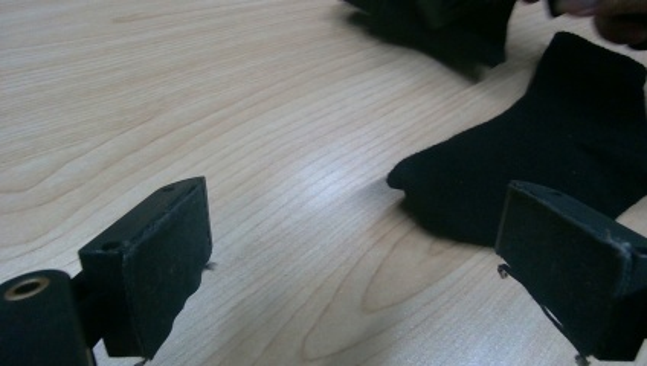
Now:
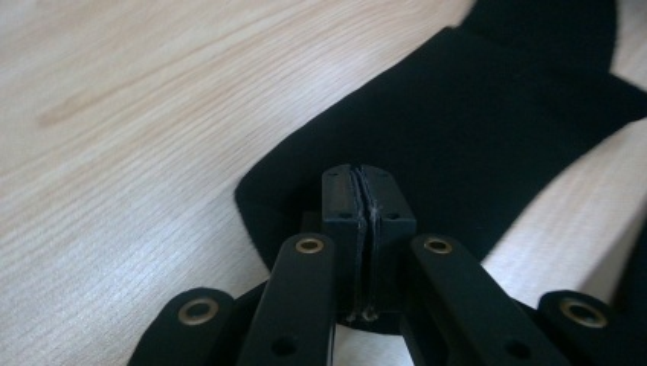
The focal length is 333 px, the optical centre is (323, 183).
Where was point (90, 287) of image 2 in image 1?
[121, 91]
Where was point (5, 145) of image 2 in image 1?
[89, 26]
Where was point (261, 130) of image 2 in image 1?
[248, 44]
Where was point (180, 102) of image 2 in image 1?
[201, 25]
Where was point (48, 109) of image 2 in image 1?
[119, 16]
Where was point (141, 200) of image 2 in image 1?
[163, 61]
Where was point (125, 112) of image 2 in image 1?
[166, 24]
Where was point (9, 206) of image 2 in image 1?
[84, 51]
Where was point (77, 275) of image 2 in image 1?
[114, 85]
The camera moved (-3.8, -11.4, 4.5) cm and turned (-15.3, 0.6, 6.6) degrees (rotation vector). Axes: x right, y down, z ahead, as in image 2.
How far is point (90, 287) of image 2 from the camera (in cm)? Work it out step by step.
In image 1: (121, 91)
Lens distortion: small
Corrected for the turn = (121, 91) rotated by (15.3, -0.6, -6.6) degrees = (78, 13)
Shift in y = 13 - 287 = -274 px
Pixels from centre = 13 - 183 = -170 px
Depth = (focal length * move down - pixels from centre * move ahead) / shift = (333 * (-11.4) - (-170) * 4.5) / (-274) = (-3796.2 - (-765)) / (-274) = -3031.2 / (-274) = 11.1 cm
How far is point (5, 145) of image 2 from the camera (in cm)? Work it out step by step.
In image 1: (89, 26)
Lens distortion: small
Corrected for the turn = (89, 26) rotated by (15.3, -0.6, -6.6) degrees = (16, -67)
Shift in y = -67 - 145 = -212 px
Pixels from centre = -67 - 183 = -250 px
Depth = (focal length * move down - pixels from centre * move ahead) / shift = (333 * (-11.4) - (-250) * 4.5) / (-212) = (-3796.2 - (-1125)) / (-212) = -2671.2 / (-212) = 12.6 cm
